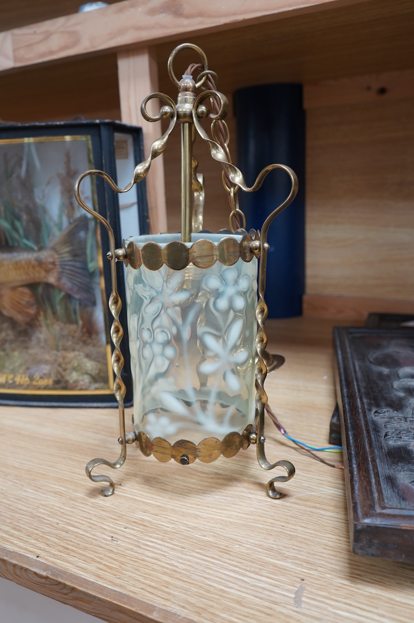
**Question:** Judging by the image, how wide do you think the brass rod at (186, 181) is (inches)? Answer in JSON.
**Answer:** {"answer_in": 0.3}

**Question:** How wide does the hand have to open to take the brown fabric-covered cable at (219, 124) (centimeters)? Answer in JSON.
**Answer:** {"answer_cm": 0.5}

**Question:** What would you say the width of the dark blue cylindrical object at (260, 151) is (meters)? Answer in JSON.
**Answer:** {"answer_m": 0.084}

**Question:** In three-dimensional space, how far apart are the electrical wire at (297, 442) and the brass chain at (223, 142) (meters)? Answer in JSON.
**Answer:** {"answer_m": 0.255}

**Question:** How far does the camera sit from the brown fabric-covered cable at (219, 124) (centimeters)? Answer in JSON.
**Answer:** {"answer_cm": 57.5}

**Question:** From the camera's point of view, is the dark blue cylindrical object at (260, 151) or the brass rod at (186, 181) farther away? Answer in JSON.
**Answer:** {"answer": "dark blue cylindrical object"}

